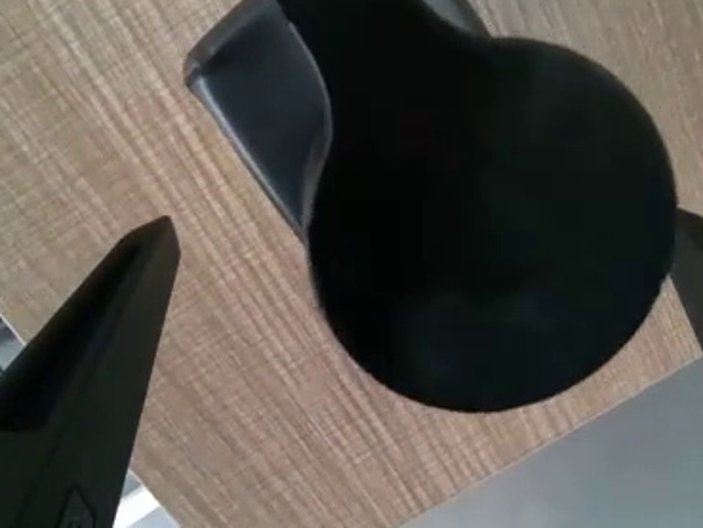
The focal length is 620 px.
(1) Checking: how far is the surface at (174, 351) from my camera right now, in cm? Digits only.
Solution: 20.4
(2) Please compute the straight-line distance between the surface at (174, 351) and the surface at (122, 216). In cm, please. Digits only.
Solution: 4.7
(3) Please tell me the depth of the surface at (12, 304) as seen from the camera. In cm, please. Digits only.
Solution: 19.0
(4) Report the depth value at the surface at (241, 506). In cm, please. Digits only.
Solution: 22.1
